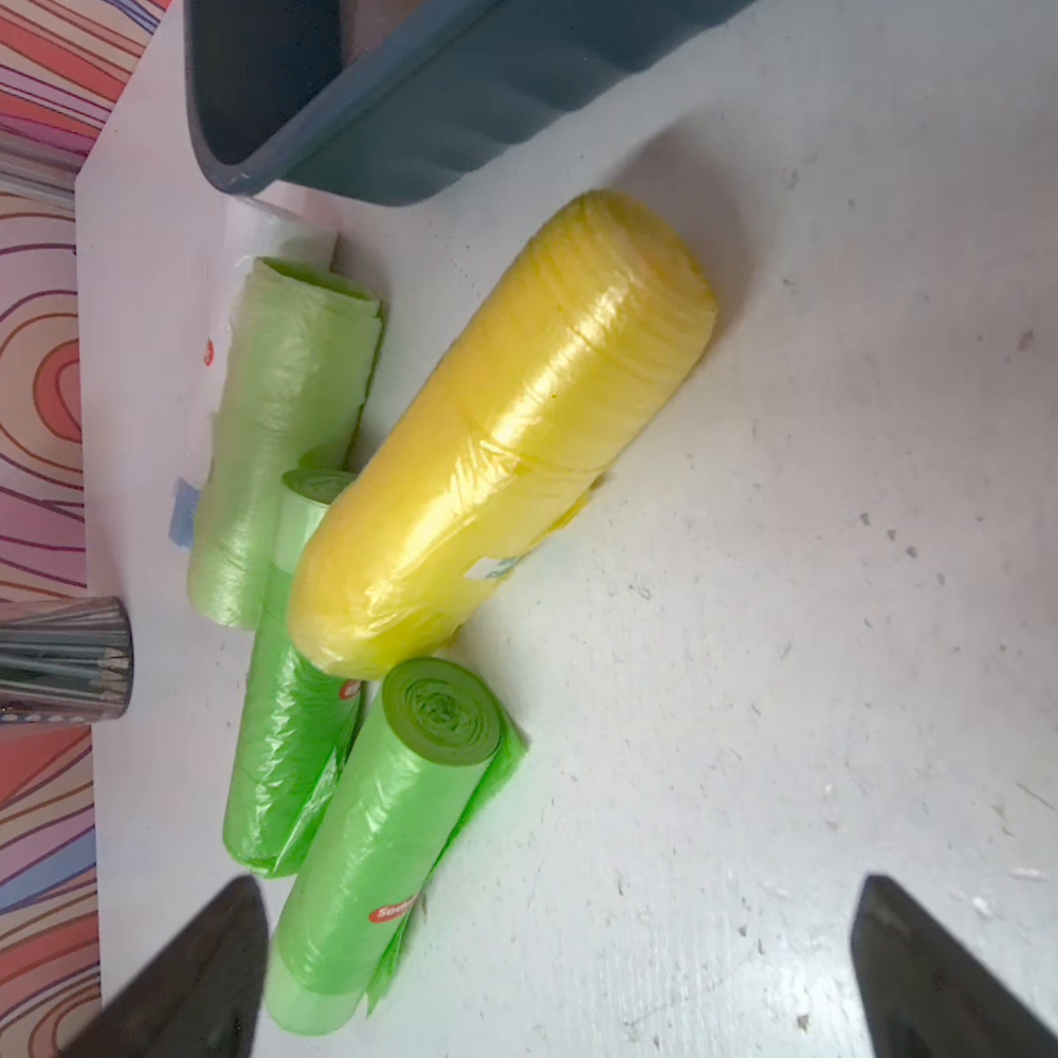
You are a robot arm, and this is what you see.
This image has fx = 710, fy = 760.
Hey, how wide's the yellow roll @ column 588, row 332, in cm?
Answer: 5.1
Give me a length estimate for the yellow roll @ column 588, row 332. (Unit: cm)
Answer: 16.1
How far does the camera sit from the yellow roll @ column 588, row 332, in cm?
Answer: 16.3
